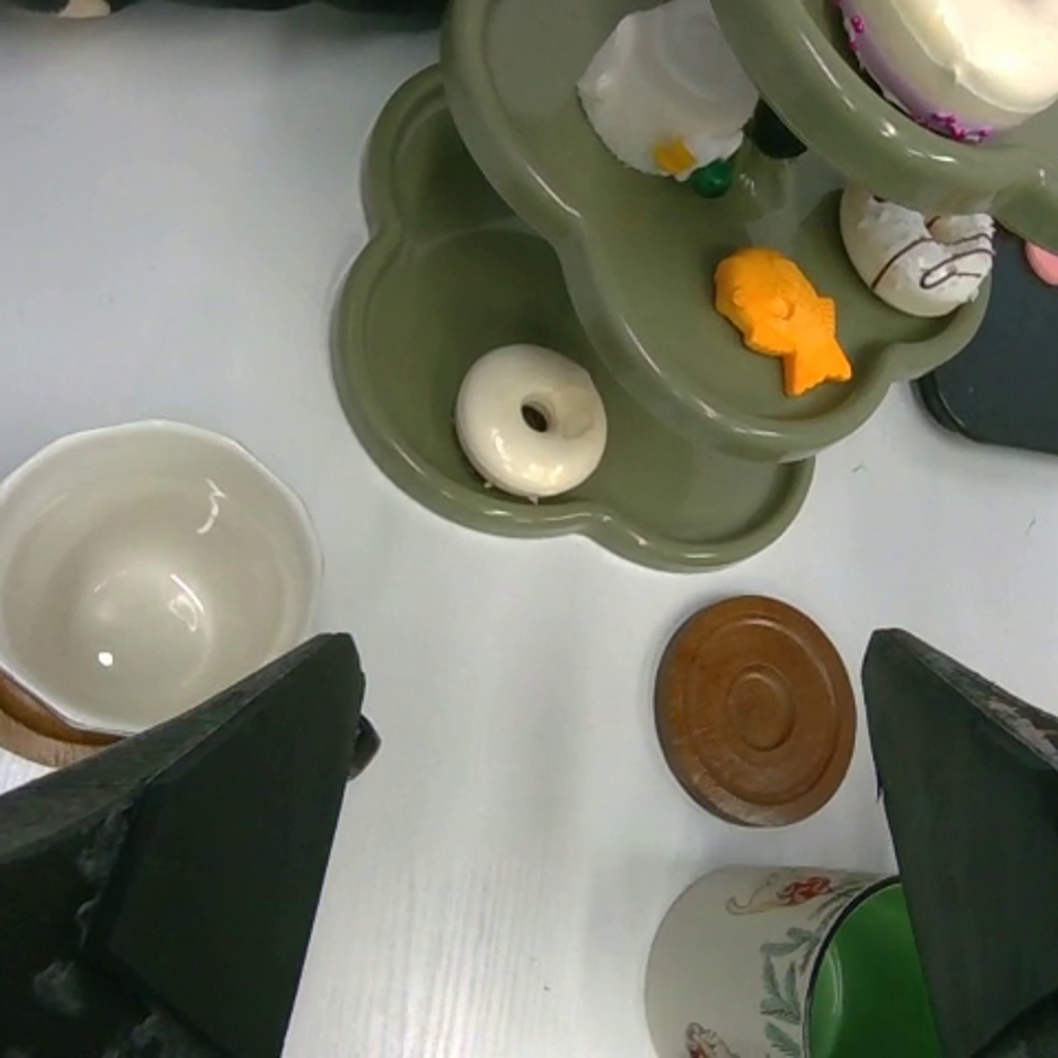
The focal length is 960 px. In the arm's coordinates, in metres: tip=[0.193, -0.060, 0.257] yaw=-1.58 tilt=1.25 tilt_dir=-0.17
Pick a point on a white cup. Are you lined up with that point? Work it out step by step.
White cup: pixel (137, 569)
Where the gripper would land if lowered straight down: (323, 772)
Offset right in the picture: about -0.075 m
Offset up in the picture: about 0.067 m
Picture right, in the arm's axes = (cos(yaw), sin(yaw)) = (cos(-1.58), sin(-1.58)) = (-0.009, -1.000)
Picture up, in the arm's axes = (-sin(yaw), cos(yaw)) = (1.000, -0.009)
Move = offset right * picture right + offset up * picture up = -0.075 * (-0.009, -1.000) + 0.067 * (1.000, -0.009) = (0.068, 0.074) m
Target = tip + move = (0.193, -0.060) + (0.068, 0.074) = (0.261, 0.014) m
Length of the move = sqrt(0.068^2 + 0.074^2) = 0.100 m
Lined up (within 0.02 m)? 0.100 >= 0.02, so no
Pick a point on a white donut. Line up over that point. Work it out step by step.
White donut: pixel (530, 422)
Where the gripper would land if lowered straight down: (323, 772)
Offset right in the picture: about 0.073 m
Offset up in the picture: about 0.154 m
Picture right, in the arm's axes = (cos(yaw), sin(yaw)) = (cos(-1.58), sin(-1.58)) = (-0.009, -1.000)
Picture up, in the arm's axes = (-sin(yaw), cos(yaw)) = (1.000, -0.009)
Move = offset right * picture right + offset up * picture up = 0.073 * (-0.009, -1.000) + 0.154 * (1.000, -0.009) = (0.153, -0.074) m
Target = tip + move = (0.193, -0.060) + (0.153, -0.074) = (0.346, -0.134) m
Length of the move = sqrt(0.153^2 + (-0.074)^2) = 0.170 m
Lined up to begin with (within 0.02 m)? 0.170 >= 0.02, so no
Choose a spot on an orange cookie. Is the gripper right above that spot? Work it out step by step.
Orange cookie: pixel (783, 316)
Where the gripper would land if lowered straight down: (323, 772)
Offset right in the picture: about 0.120 m
Offset up in the picture: about 0.150 m
Picture right, in the arm's axes = (cos(yaw), sin(yaw)) = (cos(-1.58), sin(-1.58)) = (-0.009, -1.000)
Picture up, in the arm's axes = (-sin(yaw), cos(yaw)) = (1.000, -0.009)
Move = offset right * picture right + offset up * picture up = 0.120 * (-0.009, -1.000) + 0.150 * (1.000, -0.009) = (0.149, -0.121) m
Target = tip + move = (0.193, -0.060) + (0.149, -0.121) = (0.342, -0.181) m
Length of the move = sqrt(0.149^2 + (-0.121)^2) = 0.192 m
Lined up (within 0.02 m)? 0.192 >= 0.02, so no
